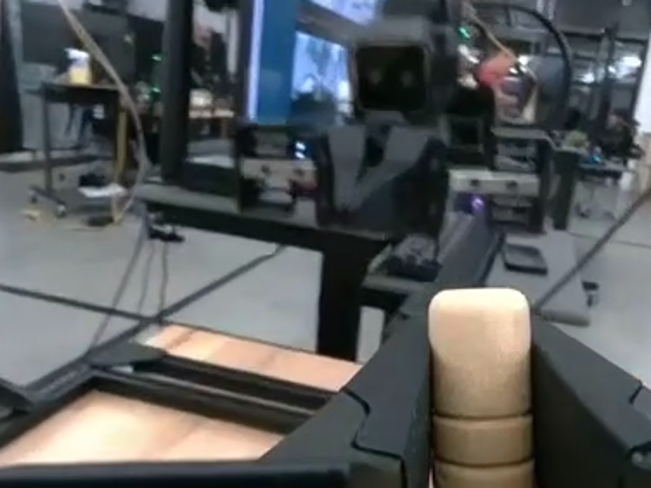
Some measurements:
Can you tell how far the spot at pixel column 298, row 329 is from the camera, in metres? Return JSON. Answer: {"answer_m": 2.87}
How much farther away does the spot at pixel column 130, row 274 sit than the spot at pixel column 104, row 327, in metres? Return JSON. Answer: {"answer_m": 0.61}
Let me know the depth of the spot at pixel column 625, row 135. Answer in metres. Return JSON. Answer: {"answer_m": 4.86}
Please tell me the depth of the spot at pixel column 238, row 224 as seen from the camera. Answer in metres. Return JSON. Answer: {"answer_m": 0.99}
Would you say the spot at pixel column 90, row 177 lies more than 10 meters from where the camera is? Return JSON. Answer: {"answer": false}
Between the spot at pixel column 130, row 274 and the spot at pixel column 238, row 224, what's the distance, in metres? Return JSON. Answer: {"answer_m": 2.63}
